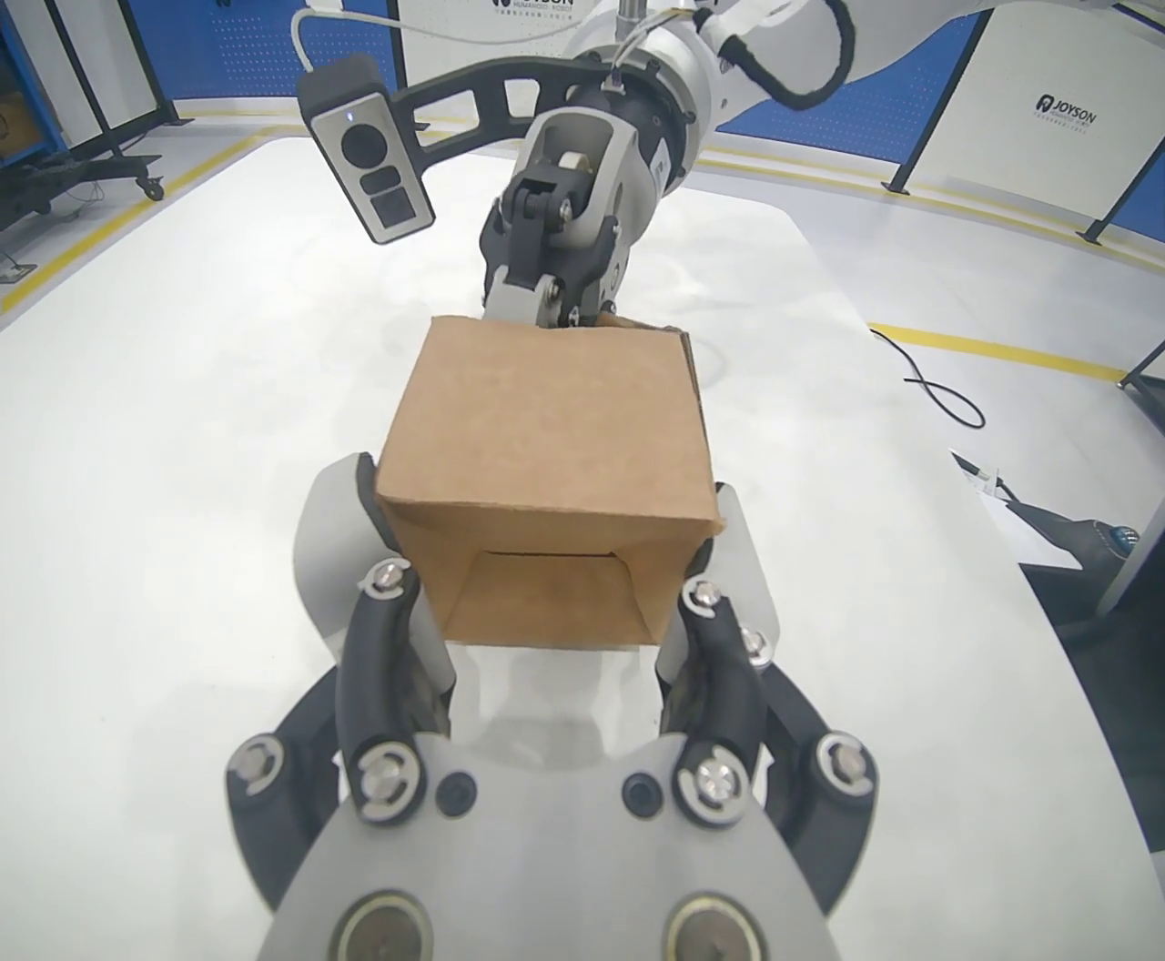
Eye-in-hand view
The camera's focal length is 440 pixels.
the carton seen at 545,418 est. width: 8 cm
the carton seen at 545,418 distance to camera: 11 cm
